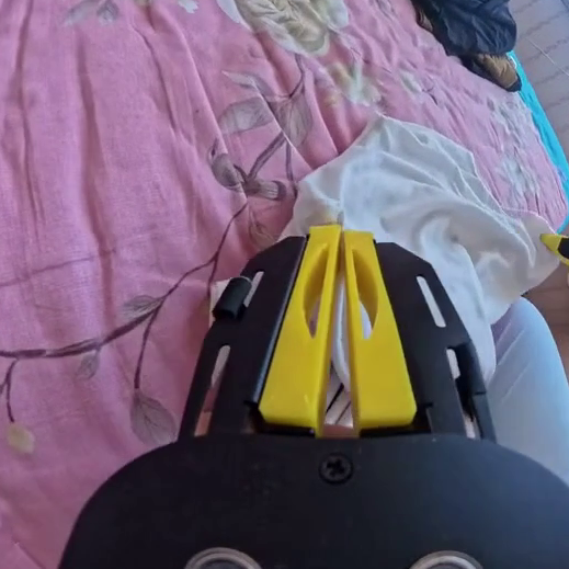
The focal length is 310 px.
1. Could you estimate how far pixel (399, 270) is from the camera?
9.4 cm
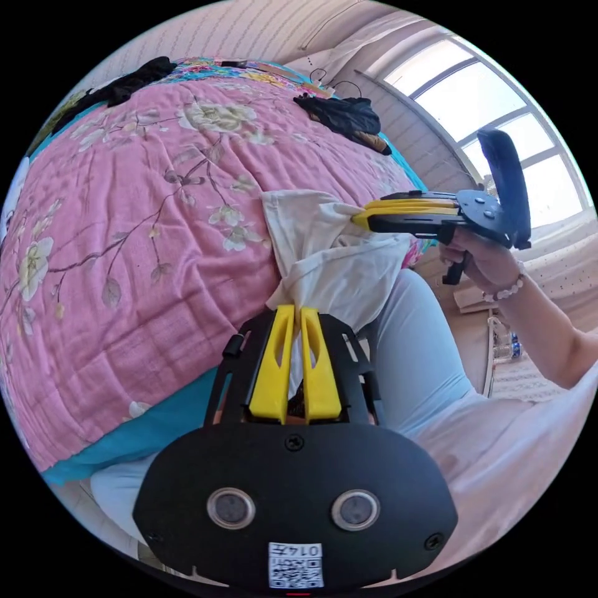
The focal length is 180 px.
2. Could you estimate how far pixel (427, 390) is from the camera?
24.8 cm
